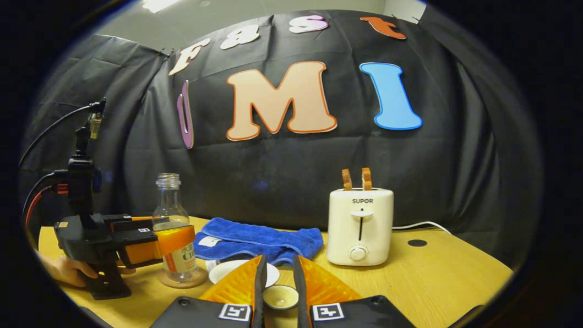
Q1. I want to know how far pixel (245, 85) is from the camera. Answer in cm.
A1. 58.7

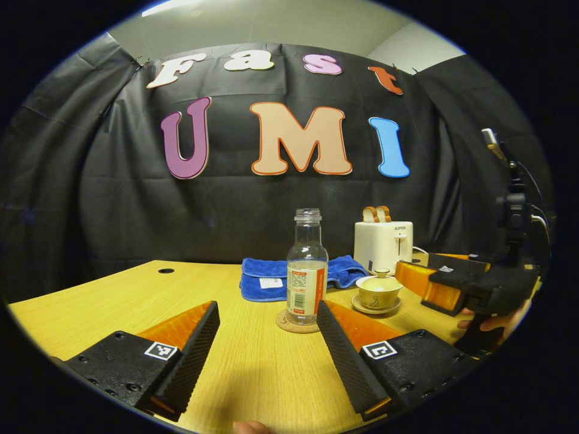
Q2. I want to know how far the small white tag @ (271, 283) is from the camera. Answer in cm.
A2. 44.2

